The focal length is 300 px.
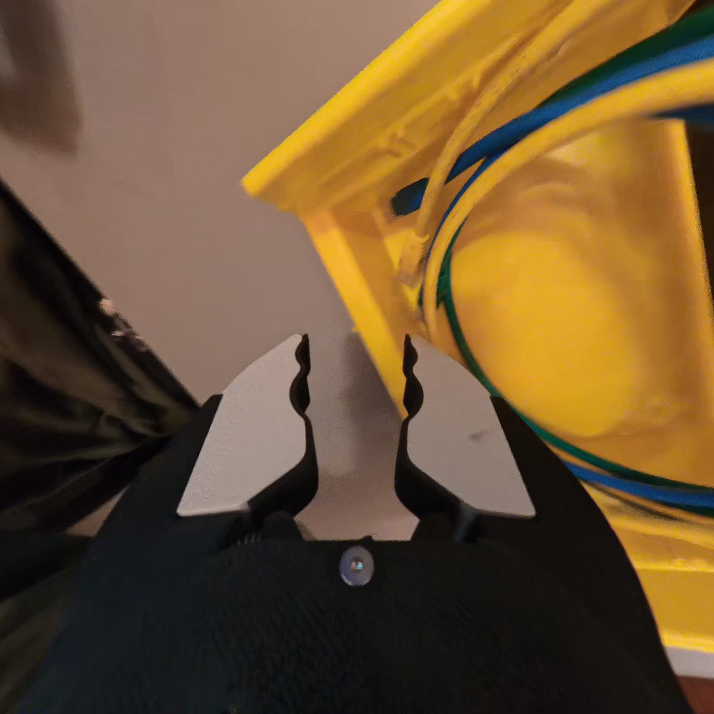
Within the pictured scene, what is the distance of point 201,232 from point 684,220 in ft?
0.929

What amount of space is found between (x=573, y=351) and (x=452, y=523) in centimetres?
15.4

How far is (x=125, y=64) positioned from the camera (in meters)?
0.193

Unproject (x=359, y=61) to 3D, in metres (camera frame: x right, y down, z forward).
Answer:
(0.001, -0.150, 0.152)

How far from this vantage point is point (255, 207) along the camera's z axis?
0.673ft

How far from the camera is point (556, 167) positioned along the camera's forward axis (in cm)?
14.2

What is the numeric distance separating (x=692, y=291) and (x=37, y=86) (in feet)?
1.437

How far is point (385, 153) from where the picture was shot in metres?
0.109

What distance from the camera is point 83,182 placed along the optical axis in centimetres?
24.6

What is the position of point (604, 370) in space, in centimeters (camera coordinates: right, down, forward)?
(14.1, 0.8, 17.1)

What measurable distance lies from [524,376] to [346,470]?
181 mm

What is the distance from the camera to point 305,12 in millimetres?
151

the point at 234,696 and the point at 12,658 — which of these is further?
the point at 12,658

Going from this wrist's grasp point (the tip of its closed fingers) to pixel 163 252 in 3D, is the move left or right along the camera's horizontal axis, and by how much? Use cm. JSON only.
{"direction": "left", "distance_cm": 16.2}

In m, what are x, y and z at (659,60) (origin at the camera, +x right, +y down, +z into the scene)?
(0.063, -0.062, 0.062)

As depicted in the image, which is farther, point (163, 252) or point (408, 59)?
point (163, 252)

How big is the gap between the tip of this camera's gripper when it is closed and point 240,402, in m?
0.069

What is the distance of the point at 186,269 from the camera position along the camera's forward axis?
0.250 meters

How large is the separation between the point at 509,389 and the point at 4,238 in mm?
492

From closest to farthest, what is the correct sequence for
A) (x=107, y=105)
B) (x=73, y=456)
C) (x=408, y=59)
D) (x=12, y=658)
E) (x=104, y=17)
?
(x=408, y=59) → (x=104, y=17) → (x=107, y=105) → (x=12, y=658) → (x=73, y=456)

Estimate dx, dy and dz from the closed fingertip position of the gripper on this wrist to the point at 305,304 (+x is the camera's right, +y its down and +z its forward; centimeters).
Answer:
(-3.9, -3.1, 8.1)

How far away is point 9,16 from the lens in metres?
0.205

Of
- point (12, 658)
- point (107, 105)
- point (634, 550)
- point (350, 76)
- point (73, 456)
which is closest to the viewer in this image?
point (634, 550)

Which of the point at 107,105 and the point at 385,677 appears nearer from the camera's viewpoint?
the point at 385,677

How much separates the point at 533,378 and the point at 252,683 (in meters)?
0.195

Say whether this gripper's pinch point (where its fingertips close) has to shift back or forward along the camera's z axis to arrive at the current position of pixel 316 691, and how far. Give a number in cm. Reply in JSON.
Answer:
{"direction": "back", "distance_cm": 10.6}

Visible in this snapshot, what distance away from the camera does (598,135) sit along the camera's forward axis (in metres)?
0.132
